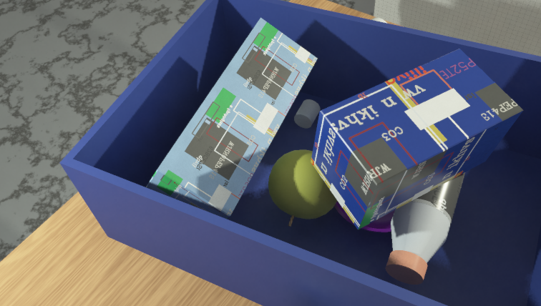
Operator: Along the viewing direction, how far away is the cap at 307,114?
1) 54.4 cm
2) 80.9 cm
3) 120.2 cm
Robot: 1) 54.4 cm
Operator: Measure the straight-line distance from the box at 410,135 to the surface at 465,265.
1) 16.1 cm
2) 11.0 cm
3) 7.5 cm
4) 23.4 cm
Robot: 1) 16.1 cm
Operator: If I'm looking through this camera, how far away is the surface at 395,118?
1) 10.2 cm
2) 36.4 cm
3) 5.4 cm
4) 19.3 cm
Robot: 2) 36.4 cm
Operator: Is the surface at 351,262 or is the box at 410,135 the farther one from the camera?
1) the surface at 351,262
2) the box at 410,135
Robot: 1) the surface at 351,262
